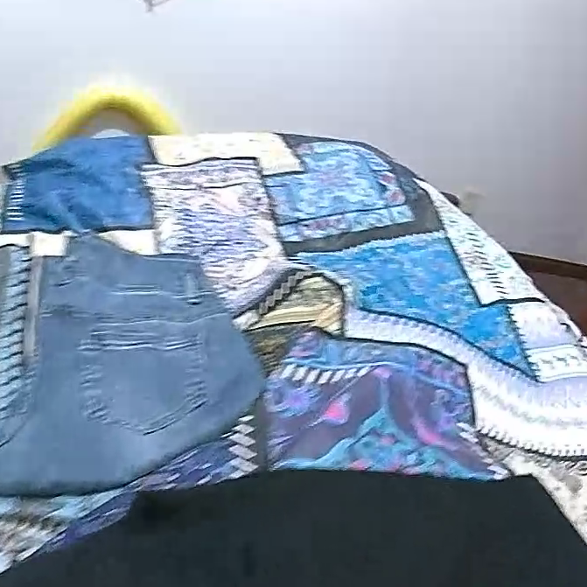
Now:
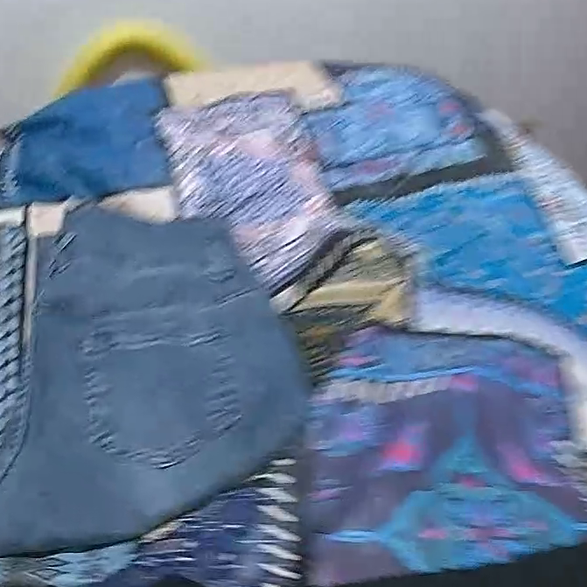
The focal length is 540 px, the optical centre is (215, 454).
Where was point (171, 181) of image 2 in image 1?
[154, 224]
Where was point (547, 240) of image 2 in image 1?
[466, 285]
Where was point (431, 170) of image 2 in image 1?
[370, 228]
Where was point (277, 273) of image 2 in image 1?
[239, 301]
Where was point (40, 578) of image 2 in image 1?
[44, 512]
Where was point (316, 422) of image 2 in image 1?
[270, 392]
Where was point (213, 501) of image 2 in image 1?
[189, 451]
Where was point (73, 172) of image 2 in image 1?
[71, 208]
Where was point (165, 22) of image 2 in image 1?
[145, 86]
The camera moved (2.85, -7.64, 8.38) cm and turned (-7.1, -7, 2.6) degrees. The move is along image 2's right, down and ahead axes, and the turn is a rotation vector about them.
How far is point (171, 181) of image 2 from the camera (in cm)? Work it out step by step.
Same point in image 1: (154, 224)
Lens distortion: too large to triangulate
Estimated depth ≈ 51.2 cm
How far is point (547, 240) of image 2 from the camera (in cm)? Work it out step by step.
Same point in image 1: (466, 285)
Lens distortion: too large to triangulate
Estimated depth ≈ 44.4 cm
